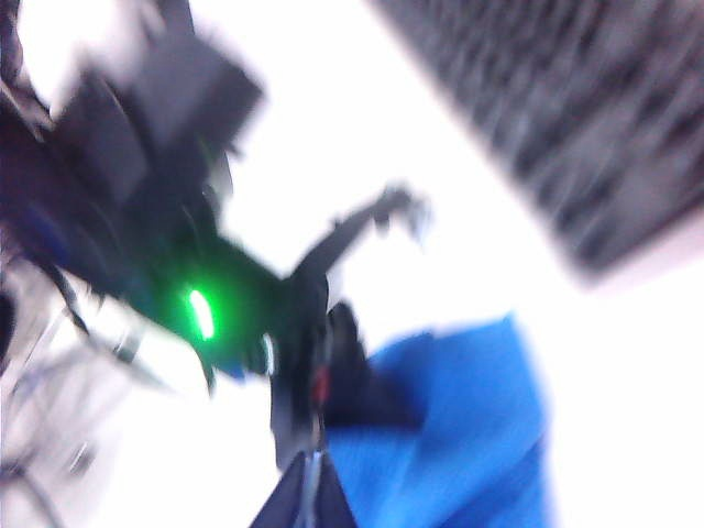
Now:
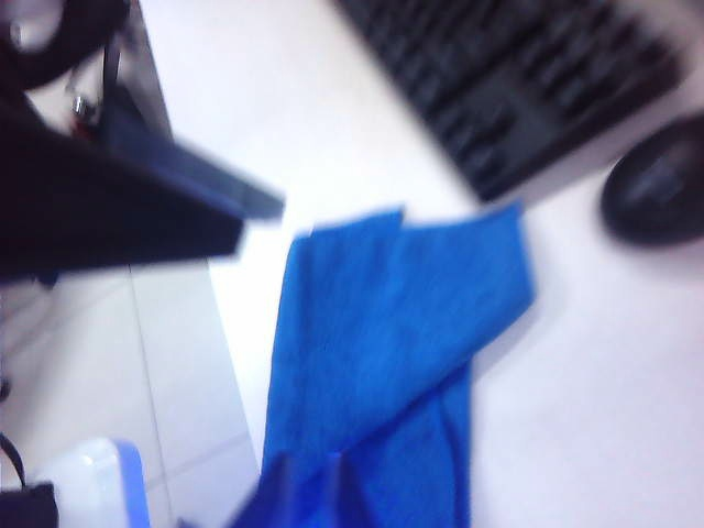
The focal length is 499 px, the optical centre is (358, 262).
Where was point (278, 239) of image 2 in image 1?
hidden
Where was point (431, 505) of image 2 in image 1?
out of view
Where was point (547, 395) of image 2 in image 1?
out of view
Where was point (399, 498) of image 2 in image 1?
out of view
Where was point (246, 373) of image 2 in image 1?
hidden
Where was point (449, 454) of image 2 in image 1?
out of view
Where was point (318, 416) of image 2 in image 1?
out of view
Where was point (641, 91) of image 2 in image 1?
out of view
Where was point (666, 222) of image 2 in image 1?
out of view
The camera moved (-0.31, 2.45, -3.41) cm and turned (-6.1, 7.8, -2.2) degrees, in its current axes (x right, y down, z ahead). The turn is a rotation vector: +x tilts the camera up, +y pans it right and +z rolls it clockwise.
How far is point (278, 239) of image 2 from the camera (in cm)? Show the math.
Match in image 1: hidden, so can't triangulate
Estimated depth ~ 37.8 cm
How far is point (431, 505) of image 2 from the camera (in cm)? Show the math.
Match in image 1: out of view, so can't triangulate
Estimated depth ~ 25.9 cm
